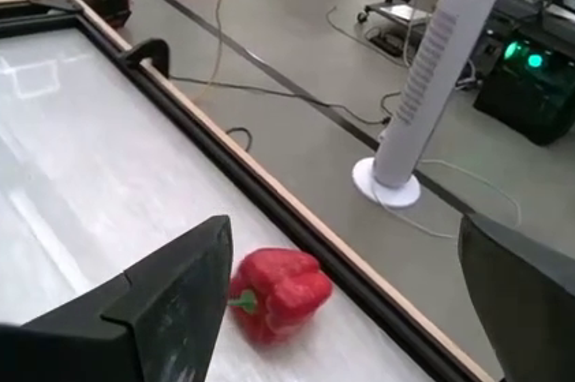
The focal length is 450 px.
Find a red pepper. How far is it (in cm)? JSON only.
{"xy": [279, 285], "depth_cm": 34.7}
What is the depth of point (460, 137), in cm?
252.0
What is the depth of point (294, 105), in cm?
242.3
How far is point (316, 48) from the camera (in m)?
3.04
